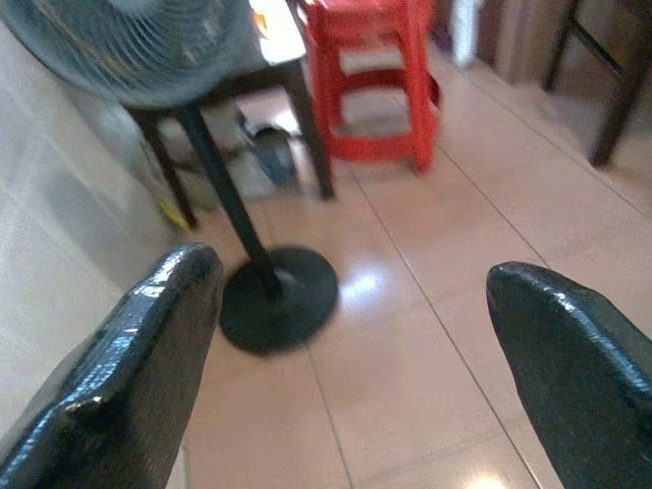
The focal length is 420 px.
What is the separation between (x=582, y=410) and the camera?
0.226 feet

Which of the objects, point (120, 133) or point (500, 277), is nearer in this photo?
point (500, 277)

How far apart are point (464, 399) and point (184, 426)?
81.2cm

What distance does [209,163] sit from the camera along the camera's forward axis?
727mm

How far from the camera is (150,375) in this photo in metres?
0.063

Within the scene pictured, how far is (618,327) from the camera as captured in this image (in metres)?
0.067

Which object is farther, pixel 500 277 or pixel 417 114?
pixel 417 114

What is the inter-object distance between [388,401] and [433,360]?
126mm

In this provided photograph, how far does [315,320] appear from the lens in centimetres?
92.1

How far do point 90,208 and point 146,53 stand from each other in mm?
379

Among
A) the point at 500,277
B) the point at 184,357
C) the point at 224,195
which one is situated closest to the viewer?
the point at 184,357

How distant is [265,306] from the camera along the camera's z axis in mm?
961

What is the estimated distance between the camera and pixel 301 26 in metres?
0.962

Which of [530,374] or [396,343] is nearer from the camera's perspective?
[530,374]

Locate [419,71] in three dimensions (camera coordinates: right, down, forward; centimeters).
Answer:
(22.1, -41.9, 100.2)

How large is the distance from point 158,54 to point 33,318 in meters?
0.350

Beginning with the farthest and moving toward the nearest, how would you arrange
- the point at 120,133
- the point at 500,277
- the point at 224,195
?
the point at 120,133 > the point at 224,195 > the point at 500,277

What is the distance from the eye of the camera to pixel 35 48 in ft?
1.401

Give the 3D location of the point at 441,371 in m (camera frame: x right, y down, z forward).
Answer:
(0.228, 0.257, 0.831)

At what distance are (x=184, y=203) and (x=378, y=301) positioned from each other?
0.565m

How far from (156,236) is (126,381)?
983 millimetres

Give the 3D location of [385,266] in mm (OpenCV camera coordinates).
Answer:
(138, 54, 1002)

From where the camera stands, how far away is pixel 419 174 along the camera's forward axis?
119.4 cm
